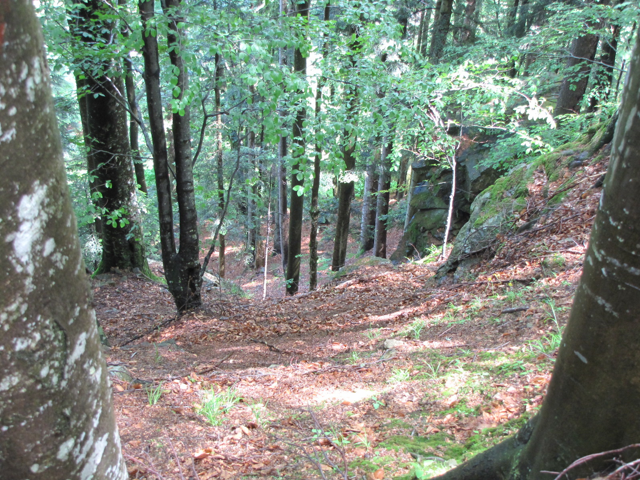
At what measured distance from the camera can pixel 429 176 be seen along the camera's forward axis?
571 inches

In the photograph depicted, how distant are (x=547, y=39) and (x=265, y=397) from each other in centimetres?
1067

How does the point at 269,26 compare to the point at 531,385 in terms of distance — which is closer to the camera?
the point at 531,385

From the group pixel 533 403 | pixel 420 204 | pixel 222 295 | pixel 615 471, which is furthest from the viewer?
pixel 420 204

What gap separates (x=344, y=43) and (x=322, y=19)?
989 centimetres

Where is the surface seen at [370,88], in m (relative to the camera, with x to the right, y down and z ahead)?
(0.62, -1.86, 4.75)

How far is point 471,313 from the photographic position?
4.57 metres

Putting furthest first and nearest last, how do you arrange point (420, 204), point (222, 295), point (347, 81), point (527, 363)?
point (420, 204) → point (222, 295) → point (347, 81) → point (527, 363)

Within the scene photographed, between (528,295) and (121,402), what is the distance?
13.7 feet

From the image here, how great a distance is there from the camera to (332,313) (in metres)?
7.07

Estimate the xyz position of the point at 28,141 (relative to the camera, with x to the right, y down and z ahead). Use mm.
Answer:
(-713, -241, 947)

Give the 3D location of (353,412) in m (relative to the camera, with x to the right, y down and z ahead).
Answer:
(0.24, 1.27, 2.84)

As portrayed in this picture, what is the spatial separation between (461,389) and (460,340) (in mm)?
1167

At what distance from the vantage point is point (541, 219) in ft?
20.0

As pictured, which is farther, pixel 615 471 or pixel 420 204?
pixel 420 204

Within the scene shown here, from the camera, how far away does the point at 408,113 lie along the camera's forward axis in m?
5.23

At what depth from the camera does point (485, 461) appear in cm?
170

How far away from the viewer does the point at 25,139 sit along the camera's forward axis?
94 cm

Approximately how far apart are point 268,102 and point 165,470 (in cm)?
394

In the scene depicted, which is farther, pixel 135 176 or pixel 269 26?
pixel 135 176

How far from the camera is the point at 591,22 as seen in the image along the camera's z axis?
9.72 metres

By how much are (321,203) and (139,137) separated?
17552 mm

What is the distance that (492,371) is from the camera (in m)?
2.98
